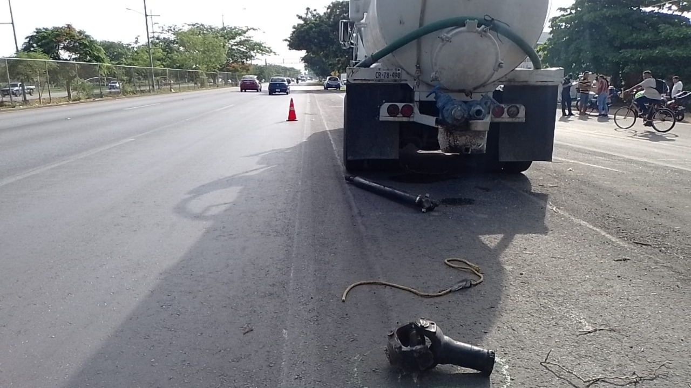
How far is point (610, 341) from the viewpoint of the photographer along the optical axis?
10.7ft

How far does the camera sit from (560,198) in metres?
6.82

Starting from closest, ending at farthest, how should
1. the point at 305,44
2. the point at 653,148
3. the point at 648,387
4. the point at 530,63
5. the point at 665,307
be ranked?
1. the point at 648,387
2. the point at 665,307
3. the point at 530,63
4. the point at 653,148
5. the point at 305,44

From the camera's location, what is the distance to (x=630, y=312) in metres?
3.67

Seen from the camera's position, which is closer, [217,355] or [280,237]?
[217,355]

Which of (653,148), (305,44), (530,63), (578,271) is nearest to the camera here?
(578,271)

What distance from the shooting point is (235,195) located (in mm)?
7066

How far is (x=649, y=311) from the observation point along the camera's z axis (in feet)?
12.1

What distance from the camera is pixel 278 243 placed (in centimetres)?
512

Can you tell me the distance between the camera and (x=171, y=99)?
116ft

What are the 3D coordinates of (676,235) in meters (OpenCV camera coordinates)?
(3.25, 0.40, 5.34)

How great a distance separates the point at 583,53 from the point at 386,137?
23211 millimetres

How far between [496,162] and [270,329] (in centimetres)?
572

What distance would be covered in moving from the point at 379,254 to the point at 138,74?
4437cm

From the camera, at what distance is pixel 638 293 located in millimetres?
3961

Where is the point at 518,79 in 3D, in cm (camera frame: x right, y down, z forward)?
(224, -148, 703)

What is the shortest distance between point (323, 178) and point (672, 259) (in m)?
4.72

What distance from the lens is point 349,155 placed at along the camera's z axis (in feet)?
25.0

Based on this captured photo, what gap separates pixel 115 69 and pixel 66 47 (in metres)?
19.5

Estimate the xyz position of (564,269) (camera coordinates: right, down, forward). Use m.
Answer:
(1.80, 0.62, 4.46)

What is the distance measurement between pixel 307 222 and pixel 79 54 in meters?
56.1

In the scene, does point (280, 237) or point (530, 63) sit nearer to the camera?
point (280, 237)
